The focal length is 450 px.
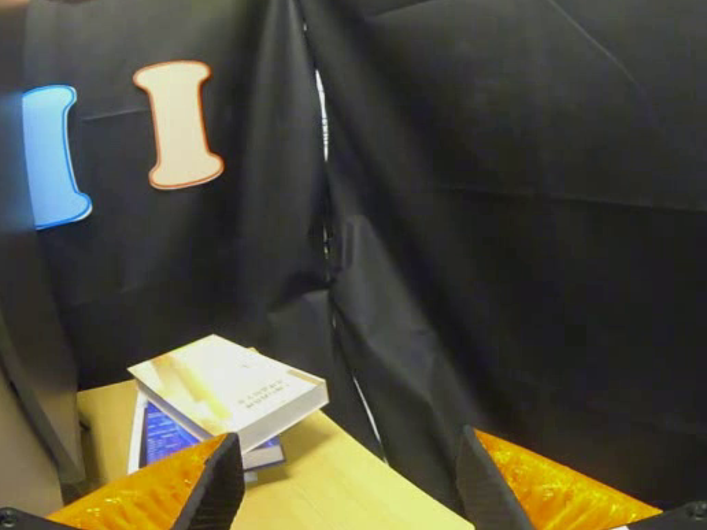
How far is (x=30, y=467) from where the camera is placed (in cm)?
24.4

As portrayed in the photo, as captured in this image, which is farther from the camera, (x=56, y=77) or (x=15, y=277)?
(x=56, y=77)

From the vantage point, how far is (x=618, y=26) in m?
0.40

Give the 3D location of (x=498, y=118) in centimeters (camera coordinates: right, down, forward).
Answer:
(21.0, -23.9, 57.3)

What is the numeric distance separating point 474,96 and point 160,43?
0.64m

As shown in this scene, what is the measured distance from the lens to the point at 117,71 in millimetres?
673

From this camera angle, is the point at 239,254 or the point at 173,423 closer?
the point at 173,423

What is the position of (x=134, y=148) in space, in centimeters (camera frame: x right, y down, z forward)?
(-41.6, -25.0, 72.8)

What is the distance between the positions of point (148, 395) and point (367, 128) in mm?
660

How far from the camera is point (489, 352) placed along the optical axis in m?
0.73

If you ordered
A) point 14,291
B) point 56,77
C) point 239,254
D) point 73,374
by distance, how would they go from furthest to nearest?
point 239,254, point 56,77, point 73,374, point 14,291

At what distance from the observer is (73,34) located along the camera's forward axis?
0.59 metres

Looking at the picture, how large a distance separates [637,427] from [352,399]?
64.8 cm

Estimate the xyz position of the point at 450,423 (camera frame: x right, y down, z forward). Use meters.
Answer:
(0.204, 0.381, 0.850)

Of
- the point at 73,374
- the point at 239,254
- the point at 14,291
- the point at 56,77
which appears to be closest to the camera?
the point at 14,291

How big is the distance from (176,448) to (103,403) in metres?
0.28

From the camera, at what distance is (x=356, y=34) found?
75.2 centimetres

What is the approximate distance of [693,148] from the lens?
382 mm

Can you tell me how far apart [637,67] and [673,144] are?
0.12m

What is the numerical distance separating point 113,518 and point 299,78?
39.57 inches

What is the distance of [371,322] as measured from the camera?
37.26 inches

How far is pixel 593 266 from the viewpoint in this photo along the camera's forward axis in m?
0.53
